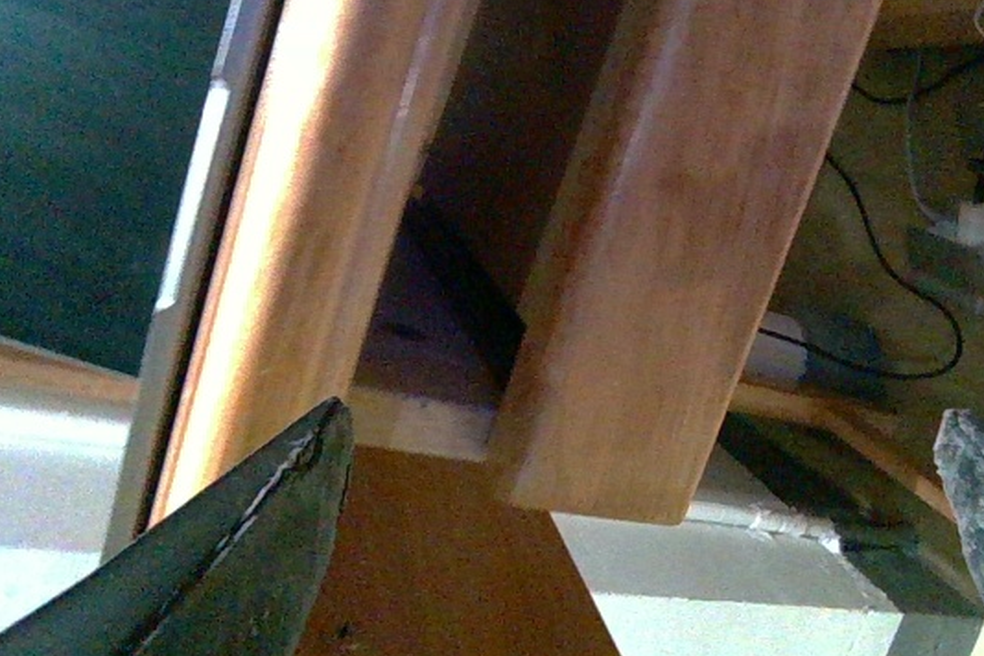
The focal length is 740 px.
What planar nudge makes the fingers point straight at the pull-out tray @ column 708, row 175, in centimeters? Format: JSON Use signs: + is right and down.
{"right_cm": 1.6, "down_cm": -1.6}
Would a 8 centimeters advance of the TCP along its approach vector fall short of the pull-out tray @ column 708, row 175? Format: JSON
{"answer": false}
